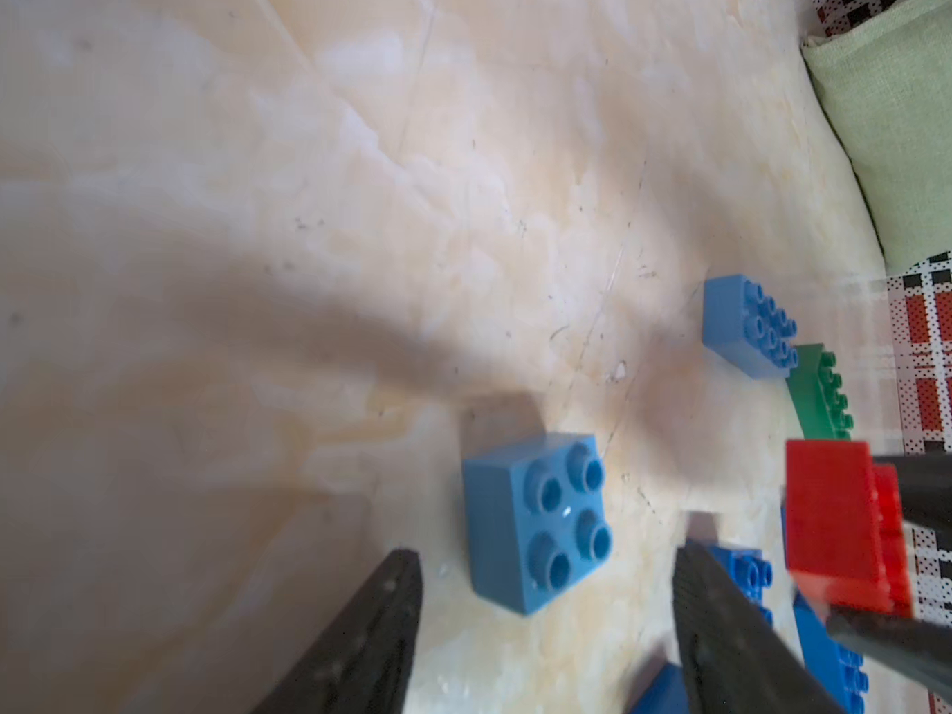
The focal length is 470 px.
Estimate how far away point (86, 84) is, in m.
0.076
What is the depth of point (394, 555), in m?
0.090
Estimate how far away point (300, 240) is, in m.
0.097
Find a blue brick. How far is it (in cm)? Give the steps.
Location: (540, 535)
Opposite edges: (468, 531), (604, 517)
Span in pixels = sqrt((604 - 468)**2 + (531 - 517)**2) = 137 px
Actual span ~ 3.5 cm
Distance = focal length * actual span / span in pixels = 470 * 3.5 / 137 = 12.0 cm
